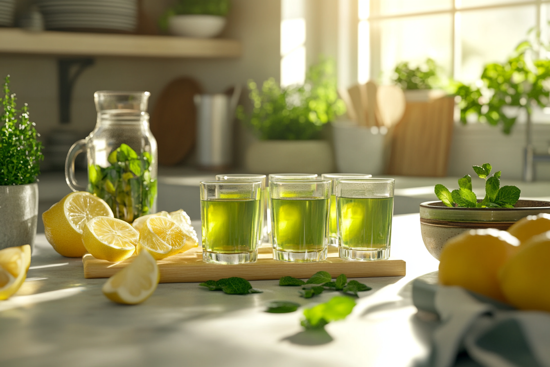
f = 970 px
Camera-to-whole lemon at (476, 260) range? Measure in metres. Leave out the unit.

0.77

Give the depth of the mint sprig at (324, 284) relative to the camera. Measure in metres. Leave out the unit.

0.89

how far apart the white planter at (289, 157) and the mint sprig at (324, 284)
Measure in metres. Leave out the unit.

1.42

Let me know the depth of the white planter at (289, 157). Measure in metres. Leave out the unit.

2.30

I'm trying to figure out if the glass of green drink at (300, 219) or the metal container at (215, 129) is closer to the camera. Which?

glass of green drink

Depth difference? the spot at pixel (109, 67) vs. the spot at pixel (294, 109). Measure in metres. Leave out the unit.

0.40

How far does the camera sit from the spot at pixel (217, 145)? Measure in metres. Leave out the unit.

2.54

